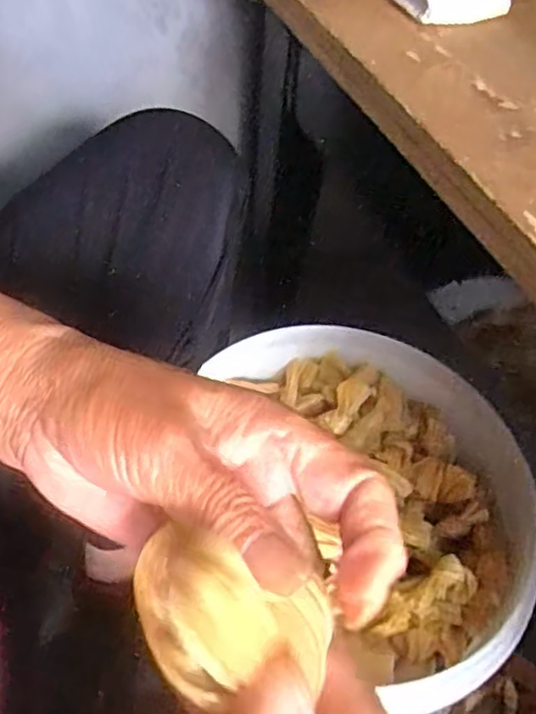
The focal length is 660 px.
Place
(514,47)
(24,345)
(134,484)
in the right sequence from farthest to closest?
1. (514,47)
2. (24,345)
3. (134,484)

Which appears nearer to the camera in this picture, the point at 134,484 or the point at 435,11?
the point at 134,484

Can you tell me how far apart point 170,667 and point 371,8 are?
446 millimetres

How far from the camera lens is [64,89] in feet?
2.045

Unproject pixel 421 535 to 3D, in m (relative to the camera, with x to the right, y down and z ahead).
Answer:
(0.101, 0.120, 0.479)

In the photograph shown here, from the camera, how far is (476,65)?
1.376ft

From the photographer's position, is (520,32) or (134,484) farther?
(520,32)

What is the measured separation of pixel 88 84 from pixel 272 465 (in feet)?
1.777

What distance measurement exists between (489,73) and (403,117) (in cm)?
7.0

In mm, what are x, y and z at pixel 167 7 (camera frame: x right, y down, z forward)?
(-95, -330, 591)

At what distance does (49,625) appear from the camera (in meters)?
0.597

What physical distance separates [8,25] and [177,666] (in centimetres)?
58.2

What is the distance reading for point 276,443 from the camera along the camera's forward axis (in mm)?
218

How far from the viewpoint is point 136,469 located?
19.7 cm

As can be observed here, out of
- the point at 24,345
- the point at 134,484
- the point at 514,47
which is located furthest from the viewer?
the point at 514,47

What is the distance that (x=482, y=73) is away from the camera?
0.414 m

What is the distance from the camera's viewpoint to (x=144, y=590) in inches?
7.99

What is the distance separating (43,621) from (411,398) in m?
0.381

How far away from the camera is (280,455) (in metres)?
0.218

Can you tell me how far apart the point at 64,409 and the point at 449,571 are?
32.0 centimetres

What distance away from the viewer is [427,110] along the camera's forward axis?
0.388 metres

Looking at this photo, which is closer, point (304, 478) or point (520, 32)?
point (304, 478)

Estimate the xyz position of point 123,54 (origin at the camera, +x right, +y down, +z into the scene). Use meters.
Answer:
(-0.143, -0.298, 0.616)
